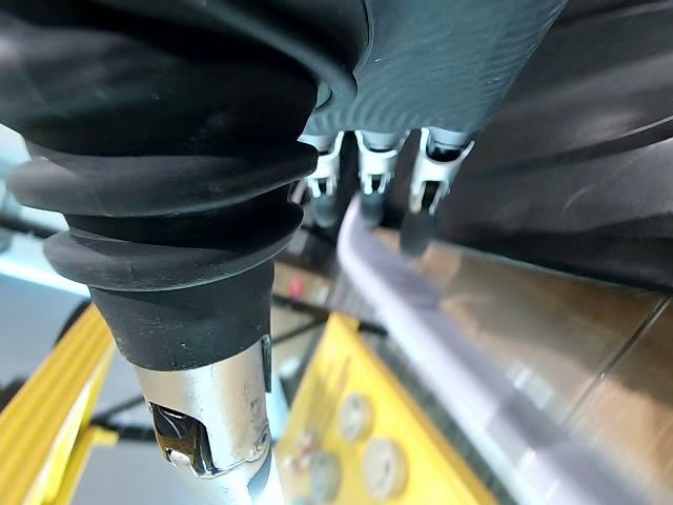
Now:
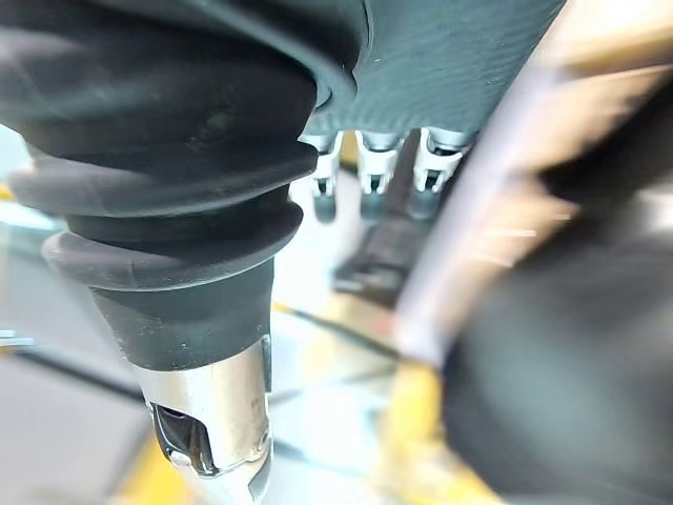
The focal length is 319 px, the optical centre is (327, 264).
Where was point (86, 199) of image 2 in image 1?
on the gripper
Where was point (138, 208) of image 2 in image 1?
on the gripper
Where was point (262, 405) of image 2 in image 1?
on the gripper
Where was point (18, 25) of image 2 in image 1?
on the gripper
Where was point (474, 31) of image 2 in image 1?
on the gripper
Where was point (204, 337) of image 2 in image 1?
on the gripper
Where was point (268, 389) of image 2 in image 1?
on the gripper
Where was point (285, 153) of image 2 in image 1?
on the gripper
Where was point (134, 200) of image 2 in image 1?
on the gripper
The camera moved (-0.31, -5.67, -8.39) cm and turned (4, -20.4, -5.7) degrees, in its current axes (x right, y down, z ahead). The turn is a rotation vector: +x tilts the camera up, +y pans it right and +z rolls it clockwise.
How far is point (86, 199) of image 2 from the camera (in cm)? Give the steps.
In image 1: it moves with the camera, so can't triangulate
Depth by eye ~ 4.8 cm
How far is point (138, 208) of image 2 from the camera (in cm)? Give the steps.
In image 1: it moves with the camera, so can't triangulate
Depth by eye ~ 4.8 cm
